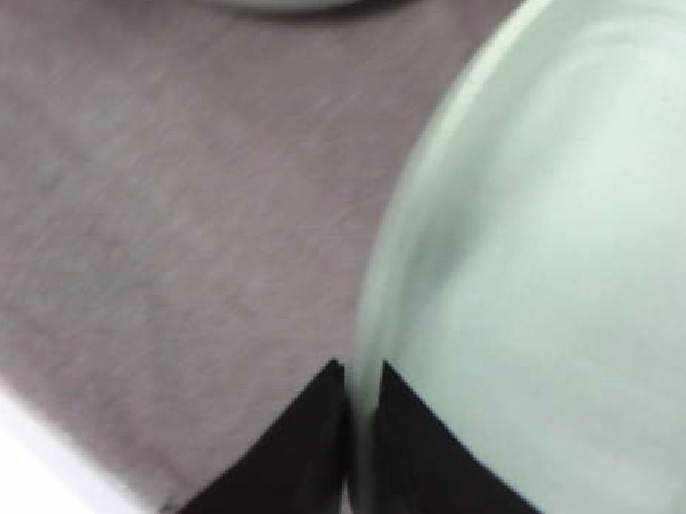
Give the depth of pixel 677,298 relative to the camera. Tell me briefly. Depth: 177 mm.
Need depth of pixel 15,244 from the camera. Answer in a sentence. The depth is 331 mm.
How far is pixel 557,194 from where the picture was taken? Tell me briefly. Depth: 155 mm.
